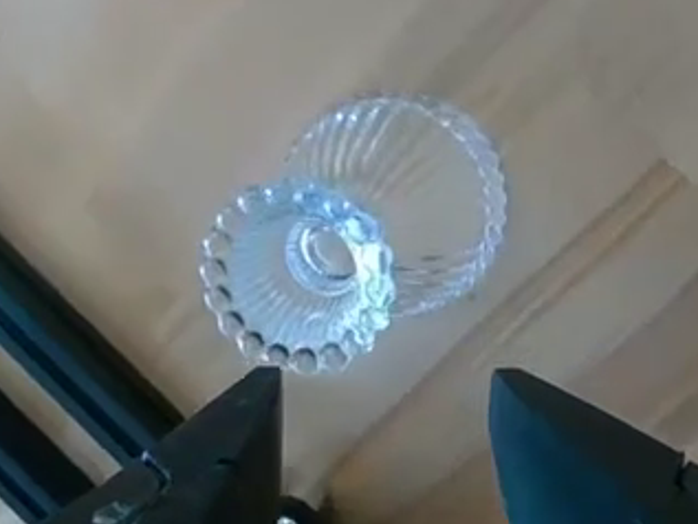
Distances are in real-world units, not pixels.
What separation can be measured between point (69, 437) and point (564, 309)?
0.19 meters

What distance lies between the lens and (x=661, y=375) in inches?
8.37

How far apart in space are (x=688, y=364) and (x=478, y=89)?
10.0cm

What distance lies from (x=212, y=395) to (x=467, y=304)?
0.10 metres

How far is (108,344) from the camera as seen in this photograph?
26.3 cm

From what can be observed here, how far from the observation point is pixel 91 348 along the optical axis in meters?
0.26

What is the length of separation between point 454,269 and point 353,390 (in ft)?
0.18

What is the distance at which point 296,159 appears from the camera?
22.7cm

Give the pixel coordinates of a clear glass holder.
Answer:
[349, 227]

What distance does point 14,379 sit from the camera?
26.8 cm

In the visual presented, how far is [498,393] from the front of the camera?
102 mm

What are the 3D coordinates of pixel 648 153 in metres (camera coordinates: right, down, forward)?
(0.082, -0.030, 0.200)

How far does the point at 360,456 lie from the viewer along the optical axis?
0.25 metres

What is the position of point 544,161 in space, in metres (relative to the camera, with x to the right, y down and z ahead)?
(0.056, -0.029, 0.208)

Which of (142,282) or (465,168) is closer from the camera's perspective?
(465,168)

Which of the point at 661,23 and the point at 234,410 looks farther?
the point at 661,23

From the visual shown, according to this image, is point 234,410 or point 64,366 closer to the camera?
point 234,410

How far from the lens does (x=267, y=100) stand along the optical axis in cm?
22.5
